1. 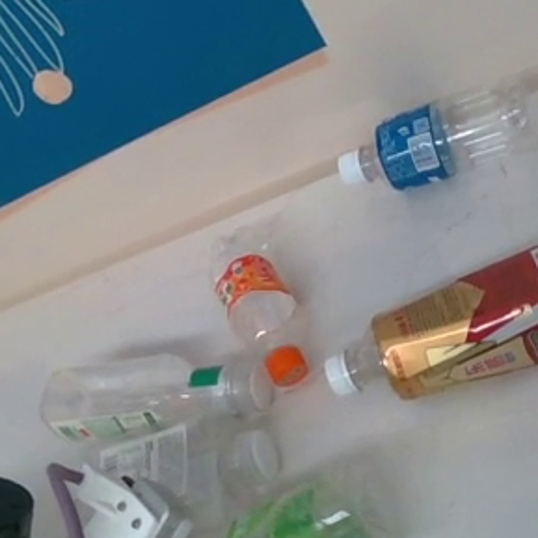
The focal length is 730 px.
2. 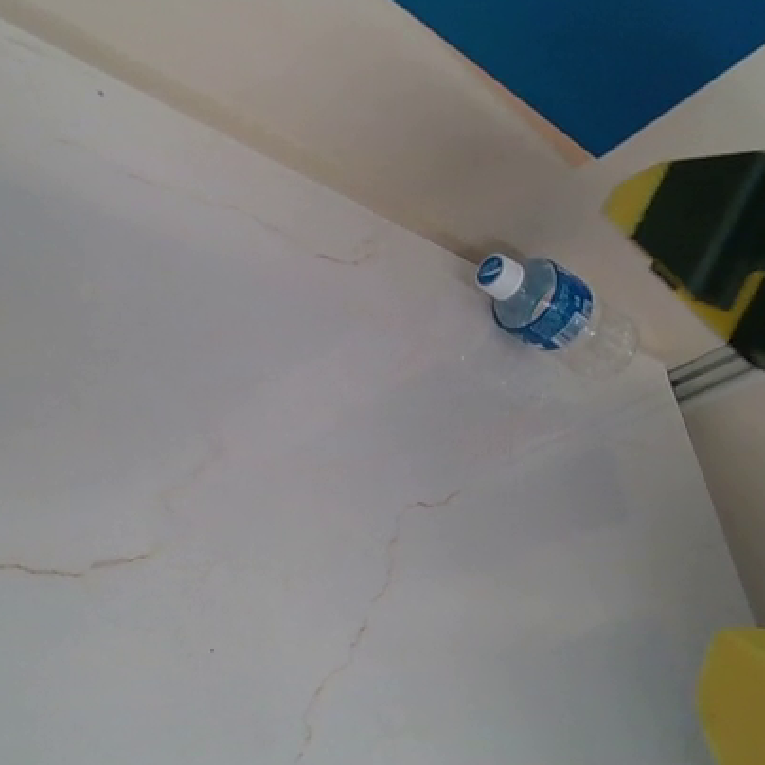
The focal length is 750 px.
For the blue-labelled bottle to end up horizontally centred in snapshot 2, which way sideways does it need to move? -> left
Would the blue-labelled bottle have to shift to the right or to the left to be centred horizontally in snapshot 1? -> left
